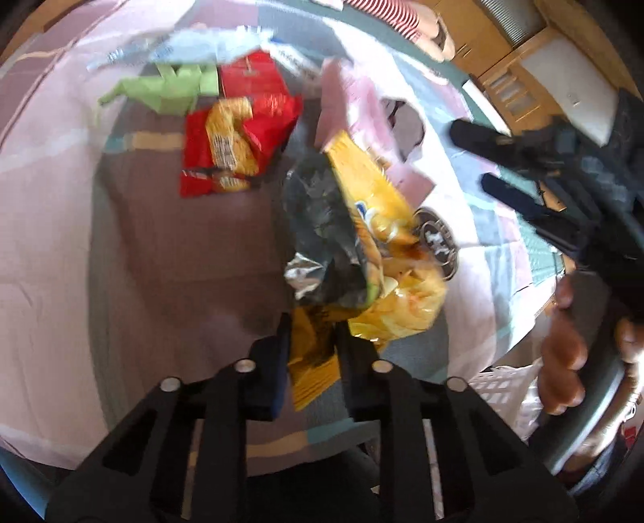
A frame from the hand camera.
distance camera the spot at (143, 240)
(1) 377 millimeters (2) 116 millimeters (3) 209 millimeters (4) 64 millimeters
2
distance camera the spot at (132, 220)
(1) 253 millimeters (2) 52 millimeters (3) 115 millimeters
3
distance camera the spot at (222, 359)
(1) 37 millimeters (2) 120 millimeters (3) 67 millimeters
2
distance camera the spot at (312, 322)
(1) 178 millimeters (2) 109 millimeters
2
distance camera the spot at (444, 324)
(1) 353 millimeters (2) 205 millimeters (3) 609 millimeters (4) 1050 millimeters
2
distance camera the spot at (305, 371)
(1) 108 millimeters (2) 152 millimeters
1
